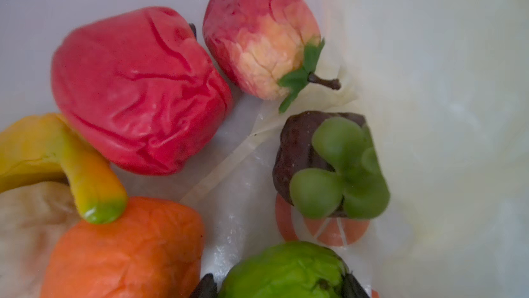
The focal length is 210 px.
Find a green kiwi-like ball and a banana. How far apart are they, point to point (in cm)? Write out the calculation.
Green kiwi-like ball: pixel (279, 294), depth ≈ 6.7 cm
Banana: pixel (50, 153), depth ≈ 9.9 cm
Difference in the image plane ≈ 11.4 cm
Depth difference = 9.9 - 6.7 = 3.2 cm
Distance = sqrt(difference in the image plane^2 + depth difference^2) = sqrt(11.4^2 + 3.2^2) = 11.8 cm
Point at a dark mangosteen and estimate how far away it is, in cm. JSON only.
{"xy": [299, 150], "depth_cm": 9.6}
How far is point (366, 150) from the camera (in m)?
0.082
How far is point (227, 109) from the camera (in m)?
0.109
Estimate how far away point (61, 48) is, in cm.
8.2
